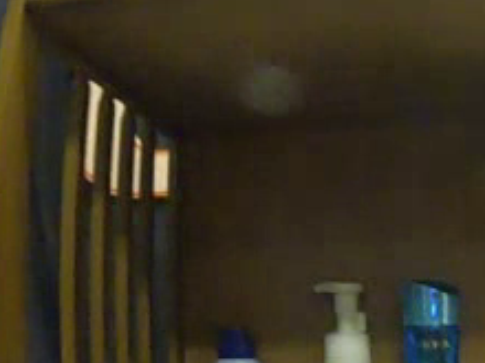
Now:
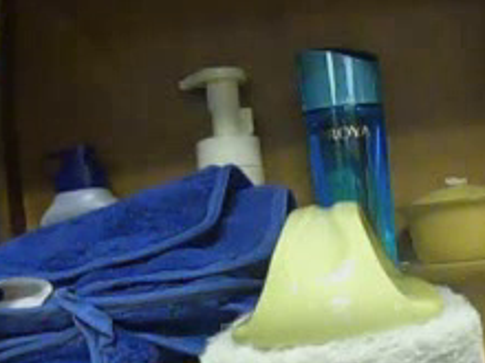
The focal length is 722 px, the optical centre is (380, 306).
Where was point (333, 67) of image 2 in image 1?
[428, 297]
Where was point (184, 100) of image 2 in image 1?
[315, 298]
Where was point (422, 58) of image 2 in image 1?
out of view
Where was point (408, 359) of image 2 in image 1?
out of view
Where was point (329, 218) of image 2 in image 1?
out of view
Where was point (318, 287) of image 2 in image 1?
out of view
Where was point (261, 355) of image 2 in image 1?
out of view
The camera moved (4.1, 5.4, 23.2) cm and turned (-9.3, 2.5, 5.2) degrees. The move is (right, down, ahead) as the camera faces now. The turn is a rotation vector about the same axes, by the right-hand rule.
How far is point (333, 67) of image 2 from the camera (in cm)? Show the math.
Same point in image 1: (428, 297)
Lens distortion: too large to triangulate
Depth ≈ 45.1 cm
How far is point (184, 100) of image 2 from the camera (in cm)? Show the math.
Same point in image 1: (315, 298)
Lens distortion: too large to triangulate
Depth ≈ 52.6 cm
